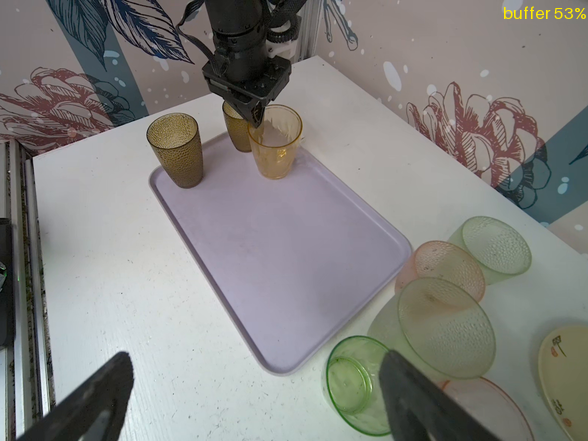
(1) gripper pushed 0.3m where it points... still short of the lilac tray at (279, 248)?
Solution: No.
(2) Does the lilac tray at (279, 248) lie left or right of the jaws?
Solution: Right.
